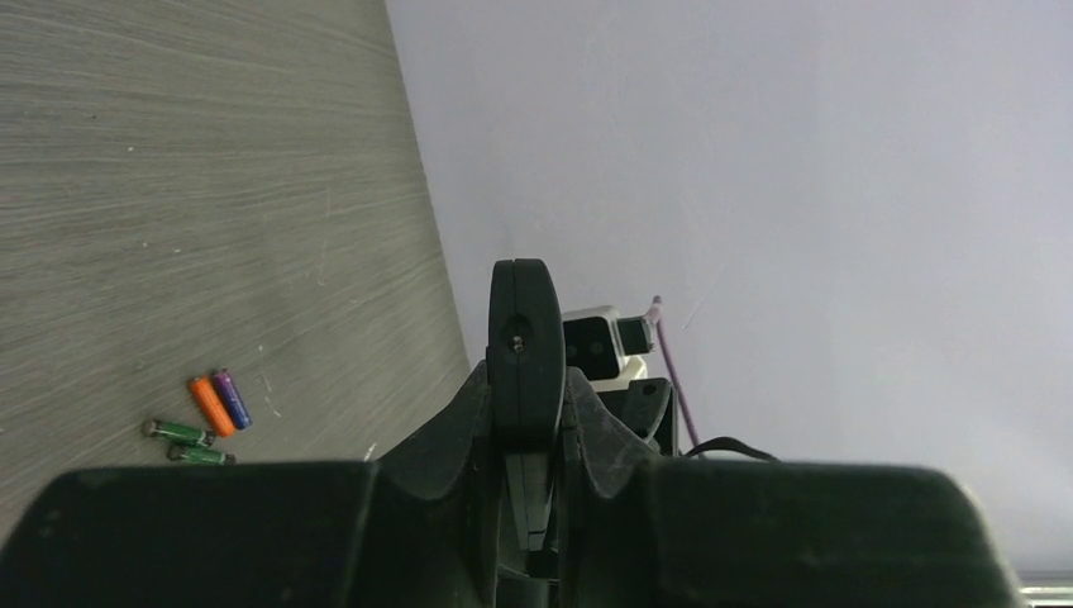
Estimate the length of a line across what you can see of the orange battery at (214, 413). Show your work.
True span ≈ 4.4 cm
Endpoints: (196, 378), (227, 436)
Span in pixels = √((227 − 196)² + (436 − 378)²) = 66 px
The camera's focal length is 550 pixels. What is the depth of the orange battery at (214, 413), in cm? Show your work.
Distance from the camera = focal length × true span ÷ span in pixels = 550 × 4.4 ÷ 66 = 36.7 cm
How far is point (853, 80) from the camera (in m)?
0.635
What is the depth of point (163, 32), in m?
0.357
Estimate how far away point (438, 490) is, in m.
0.064
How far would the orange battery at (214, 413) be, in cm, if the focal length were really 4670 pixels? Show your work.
Distance from the camera = focal length × true span ÷ span in pixels = 4670 × 4.4 ÷ 66 = 311.3 cm
